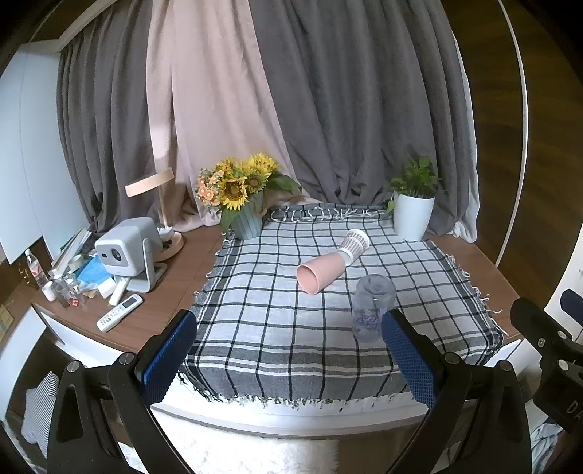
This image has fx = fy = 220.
the spot at pixel (149, 259) distance to camera = 54 centimetres
depth margin the spot at pixel (171, 300) over the spot at pixel (408, 350) = 45 centimetres
distance camera to the spot at pixel (181, 232) = 87 centimetres
camera distance difference the spot at pixel (227, 92) vs the spot at pixel (412, 317) = 20 centimetres
the spot at pixel (133, 264) depth = 48 centimetres
